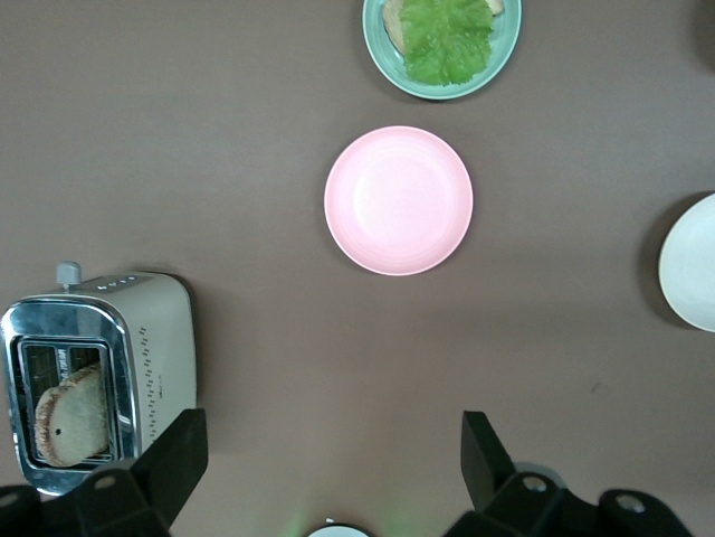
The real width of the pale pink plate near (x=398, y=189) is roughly 0.203m.
